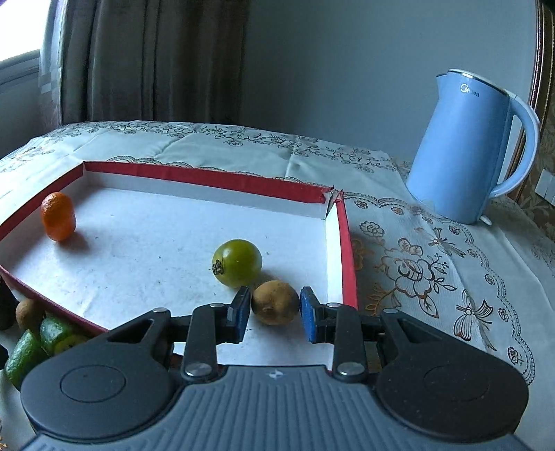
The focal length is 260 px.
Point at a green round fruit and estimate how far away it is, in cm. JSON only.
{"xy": [238, 263], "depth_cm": 16.9}
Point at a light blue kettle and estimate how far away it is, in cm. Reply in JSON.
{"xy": [467, 149], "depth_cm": 28.7}
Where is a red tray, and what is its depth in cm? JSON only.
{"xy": [208, 179], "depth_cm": 26.0}
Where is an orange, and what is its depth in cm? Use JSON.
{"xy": [58, 216], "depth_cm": 16.9}
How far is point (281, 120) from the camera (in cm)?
109.9
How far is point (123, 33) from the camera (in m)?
0.539
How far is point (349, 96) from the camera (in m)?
0.912
